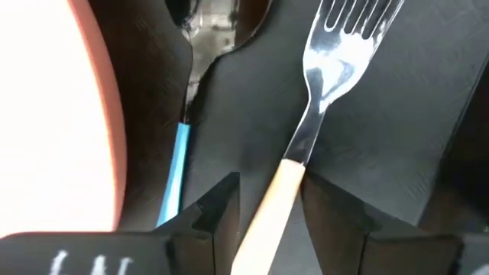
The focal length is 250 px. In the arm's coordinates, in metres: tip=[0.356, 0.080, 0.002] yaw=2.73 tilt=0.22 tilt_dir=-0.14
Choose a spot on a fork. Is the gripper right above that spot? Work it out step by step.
Fork: at (306, 145)
Where the gripper would land: (268, 180)
Error right in the picture ≈ 0.015 m
Error up in the picture ≈ 0.016 m
Picture right, in the arm's axes = (cos(yaw), sin(yaw)) = (cos(2.73), sin(2.73)) = (-0.916, 0.400)
Picture up, in the arm's axes = (-sin(yaw), cos(yaw)) = (-0.400, -0.916)
Move = error right * picture right + error up * picture up = 0.015 * (-0.916, 0.400) + 0.016 * (-0.400, -0.916) = (-0.020, -0.009) m
Goal = tip + move = (0.356, 0.080) + (-0.020, -0.009) = (0.336, 0.071) m
Length of the move = sqrt((-0.020)^2 + (-0.009)^2) = 0.022 m
Lined up (within 0.02 m)? 0.022 >= 0.02, so no
